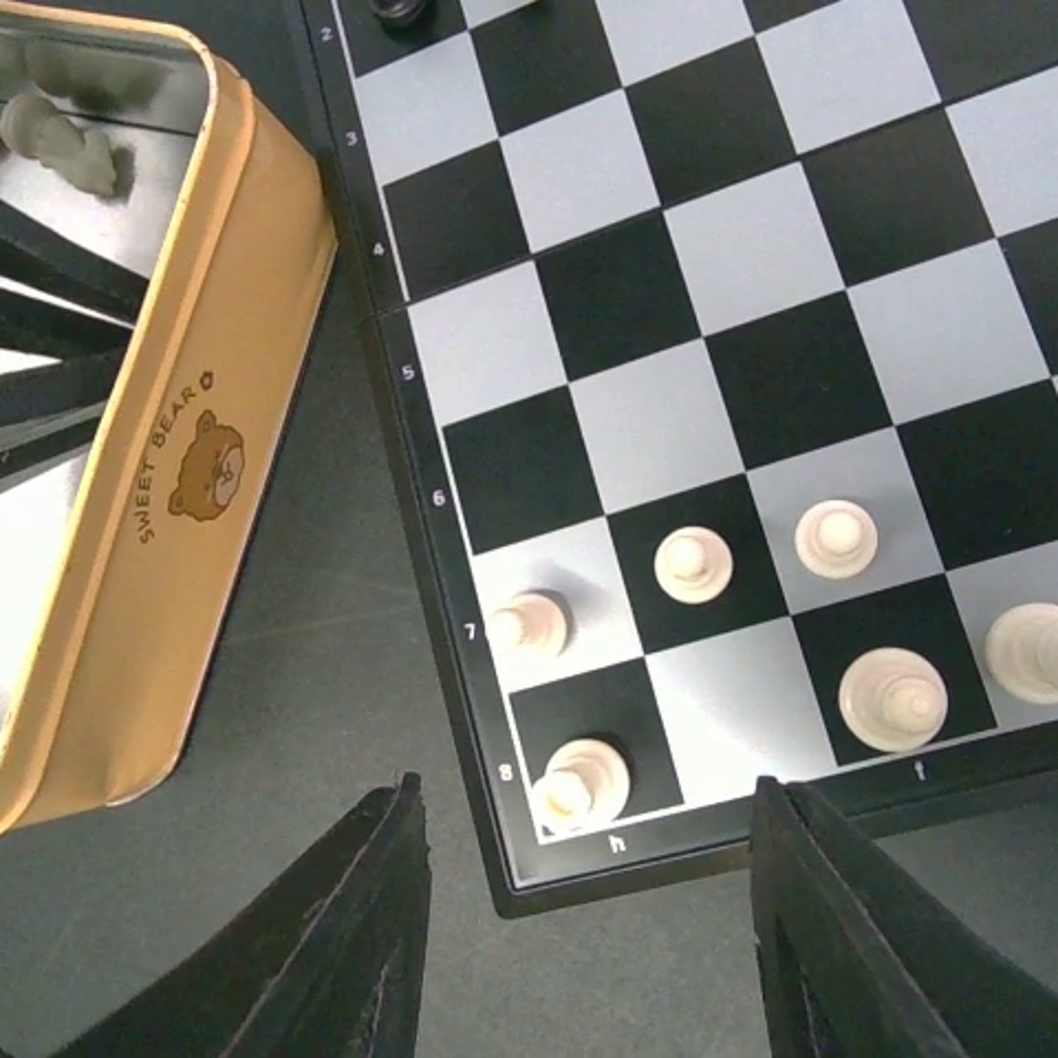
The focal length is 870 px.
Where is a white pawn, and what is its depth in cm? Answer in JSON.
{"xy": [893, 699], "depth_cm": 16.1}
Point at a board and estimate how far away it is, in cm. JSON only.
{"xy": [721, 265], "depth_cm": 19.1}
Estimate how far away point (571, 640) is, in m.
0.188
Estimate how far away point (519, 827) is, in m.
0.186
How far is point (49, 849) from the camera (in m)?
0.230
